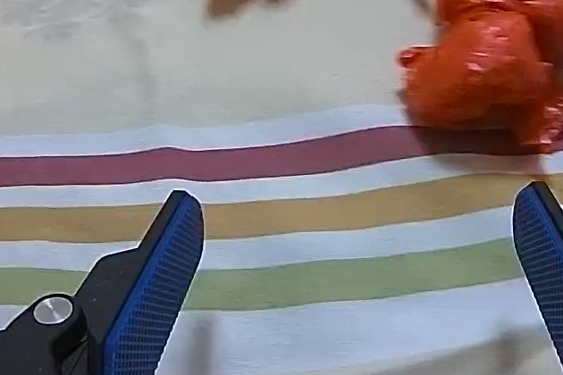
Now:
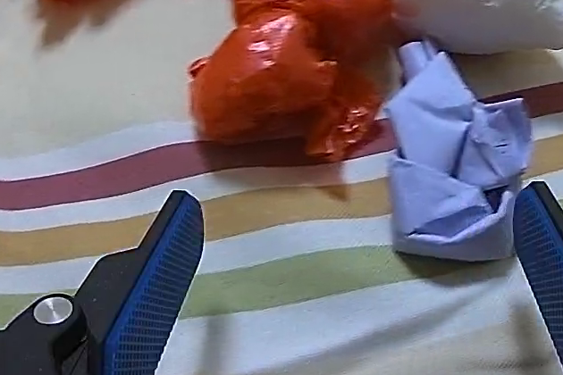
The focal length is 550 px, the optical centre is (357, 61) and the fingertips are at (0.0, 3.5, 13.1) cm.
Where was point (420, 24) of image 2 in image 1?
out of view
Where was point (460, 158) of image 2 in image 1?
out of view
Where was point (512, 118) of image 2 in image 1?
out of view
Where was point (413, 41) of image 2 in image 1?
out of view
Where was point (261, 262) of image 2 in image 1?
[480, 241]
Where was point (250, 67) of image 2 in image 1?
[493, 59]
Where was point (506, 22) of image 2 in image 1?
out of view
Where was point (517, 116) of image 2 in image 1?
out of view
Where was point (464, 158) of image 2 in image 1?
out of view
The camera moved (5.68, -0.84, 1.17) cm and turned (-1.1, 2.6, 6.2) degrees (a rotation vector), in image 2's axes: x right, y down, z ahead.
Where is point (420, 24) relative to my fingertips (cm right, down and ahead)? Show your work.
Match in image 1: out of view, so can't triangulate
Depth ≈ 16.9 cm
Right of the camera = (x - centre x) × depth / focal length = (420 - 357) × 16.9 / 550 = 1.9 cm
Down from the camera = (y - centre y) × depth / focal length = (24 - 61) × 16.9 / 550 = -1.1 cm
From the fingertips = (right, down, depth) - fingertips = (1.9, -1.1, 16.9) - (0.0, 3.5, 13.1) = (1.9, -4.6, 3.8) cm
Would the fingertips close on that exact spot? no
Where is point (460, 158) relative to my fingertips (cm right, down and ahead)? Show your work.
Match in image 1: out of view, so can't triangulate
Depth ≈ 13.5 cm
Right of the camera = (x - centre x) × depth / focal length = (460 - 357) × 13.5 / 550 = 2.5 cm
Down from the camera = (y - centre y) × depth / focal length = (158 - 61) × 13.5 / 550 = 2.4 cm
From the fingertips = (right, down, depth) - fingertips = (2.5, 2.4, 13.5) - (0.0, 3.5, 13.1) = (2.5, -1.1, 0.4) cm
Would the fingertips close on that exact spot? maybe
